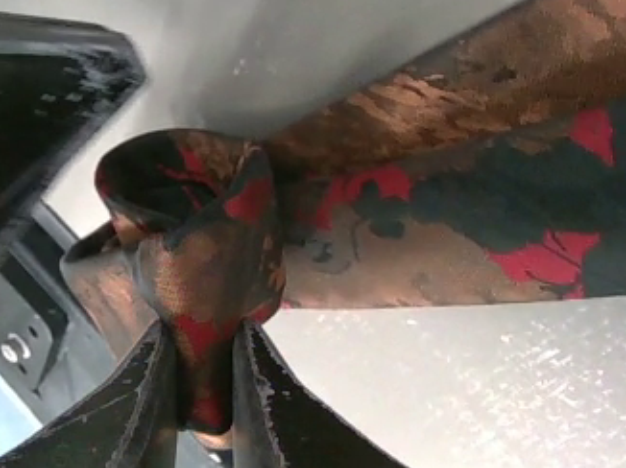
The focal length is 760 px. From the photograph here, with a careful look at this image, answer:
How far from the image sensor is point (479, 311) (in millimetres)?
168

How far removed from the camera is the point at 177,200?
0.168m

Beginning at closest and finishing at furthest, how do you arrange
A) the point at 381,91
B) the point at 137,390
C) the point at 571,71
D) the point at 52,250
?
the point at 137,390
the point at 571,71
the point at 381,91
the point at 52,250

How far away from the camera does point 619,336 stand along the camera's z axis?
150 millimetres

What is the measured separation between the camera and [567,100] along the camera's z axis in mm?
126

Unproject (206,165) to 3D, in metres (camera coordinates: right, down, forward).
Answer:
(-0.025, -0.016, 0.171)

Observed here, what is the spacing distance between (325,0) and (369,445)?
93 millimetres

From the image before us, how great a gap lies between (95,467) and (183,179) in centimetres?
10.3

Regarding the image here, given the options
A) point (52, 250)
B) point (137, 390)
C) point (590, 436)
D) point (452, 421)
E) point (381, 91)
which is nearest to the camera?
point (137, 390)

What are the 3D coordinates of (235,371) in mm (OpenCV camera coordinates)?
(-14, 24, 131)

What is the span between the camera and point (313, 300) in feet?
0.564

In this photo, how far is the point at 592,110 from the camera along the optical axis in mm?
119

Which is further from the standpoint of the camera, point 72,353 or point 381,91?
point 72,353

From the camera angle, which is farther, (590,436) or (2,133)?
(590,436)

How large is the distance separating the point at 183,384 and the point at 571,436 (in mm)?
90

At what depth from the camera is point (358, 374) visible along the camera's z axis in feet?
0.671

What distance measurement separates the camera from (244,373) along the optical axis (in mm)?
113

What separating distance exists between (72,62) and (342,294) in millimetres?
75

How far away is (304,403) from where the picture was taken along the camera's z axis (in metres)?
0.100

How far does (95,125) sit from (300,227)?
0.049 metres

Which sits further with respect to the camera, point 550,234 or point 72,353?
point 72,353

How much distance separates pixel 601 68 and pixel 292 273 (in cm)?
7.8

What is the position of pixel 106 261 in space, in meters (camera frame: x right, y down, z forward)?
(-0.045, 0.006, 0.160)
